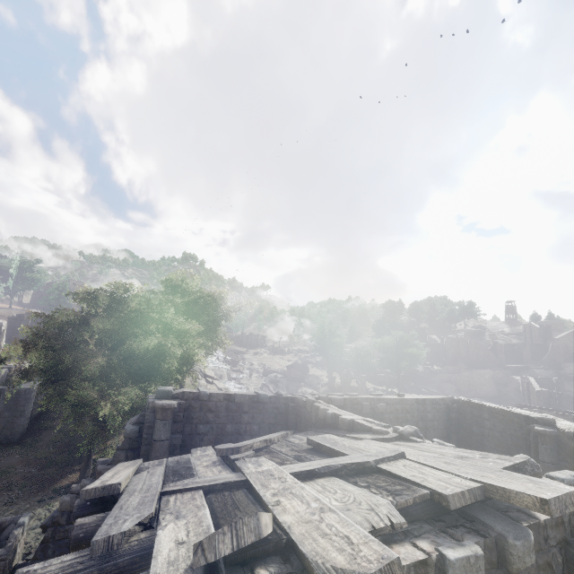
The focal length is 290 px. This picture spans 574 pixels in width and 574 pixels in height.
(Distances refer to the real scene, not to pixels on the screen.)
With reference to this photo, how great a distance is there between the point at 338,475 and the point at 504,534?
7.54ft

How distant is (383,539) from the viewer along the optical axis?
3389 mm

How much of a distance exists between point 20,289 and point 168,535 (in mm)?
88185

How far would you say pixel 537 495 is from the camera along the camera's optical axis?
337 cm

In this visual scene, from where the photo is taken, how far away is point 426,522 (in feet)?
12.3

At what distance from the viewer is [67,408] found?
1256 cm

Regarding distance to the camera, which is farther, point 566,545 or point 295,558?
point 566,545

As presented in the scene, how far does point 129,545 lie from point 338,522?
2.69 metres

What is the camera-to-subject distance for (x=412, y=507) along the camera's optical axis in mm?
3809

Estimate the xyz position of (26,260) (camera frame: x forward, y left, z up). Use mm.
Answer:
(68438, 62128, 6309)

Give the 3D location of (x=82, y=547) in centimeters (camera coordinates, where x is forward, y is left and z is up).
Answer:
(443, 317, -402)

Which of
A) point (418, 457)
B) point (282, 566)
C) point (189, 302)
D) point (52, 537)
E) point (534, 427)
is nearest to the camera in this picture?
point (282, 566)

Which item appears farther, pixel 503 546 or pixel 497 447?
pixel 497 447

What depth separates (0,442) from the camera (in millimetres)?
17109

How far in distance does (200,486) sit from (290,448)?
327cm

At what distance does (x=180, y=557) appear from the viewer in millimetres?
2928

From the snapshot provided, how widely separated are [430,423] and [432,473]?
42.1 ft

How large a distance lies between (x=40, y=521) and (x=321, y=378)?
59532 mm

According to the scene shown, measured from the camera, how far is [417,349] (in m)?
60.7

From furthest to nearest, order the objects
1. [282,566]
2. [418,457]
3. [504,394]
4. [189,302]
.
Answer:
[504,394]
[189,302]
[418,457]
[282,566]

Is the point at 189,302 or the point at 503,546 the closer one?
the point at 503,546

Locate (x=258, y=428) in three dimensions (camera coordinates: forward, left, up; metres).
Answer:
(11.94, 1.18, -5.88)

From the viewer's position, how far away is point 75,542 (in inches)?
173
